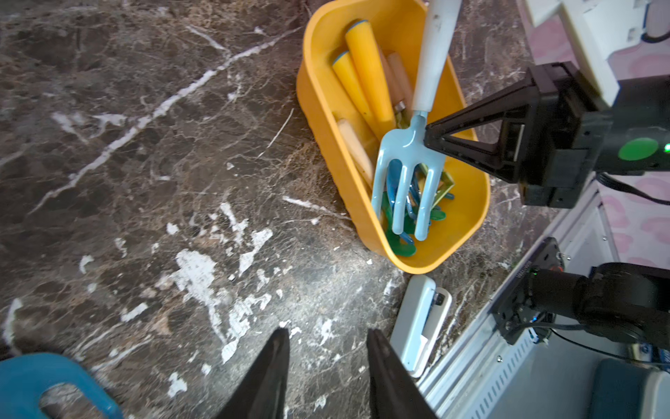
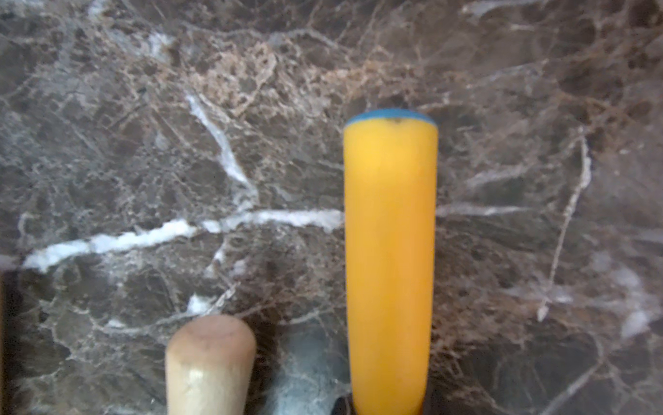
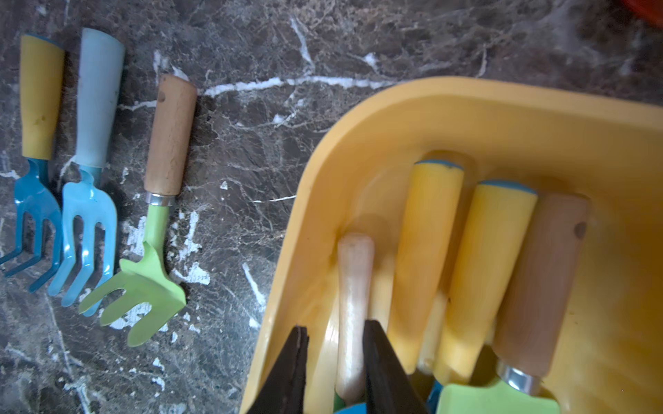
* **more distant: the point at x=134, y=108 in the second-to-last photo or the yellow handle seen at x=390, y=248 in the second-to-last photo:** The point at x=134, y=108 in the second-to-last photo
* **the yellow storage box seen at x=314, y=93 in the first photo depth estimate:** 19.7 centimeters
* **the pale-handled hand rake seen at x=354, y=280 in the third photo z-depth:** 13.3 centimeters
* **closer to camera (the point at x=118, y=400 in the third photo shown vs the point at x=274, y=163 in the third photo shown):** The point at x=274, y=163 in the third photo shown
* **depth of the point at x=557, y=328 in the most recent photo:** 10.5 centimeters
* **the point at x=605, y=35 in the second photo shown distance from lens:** 8.8 centimeters
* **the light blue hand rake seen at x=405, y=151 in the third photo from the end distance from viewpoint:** 23.7 centimeters
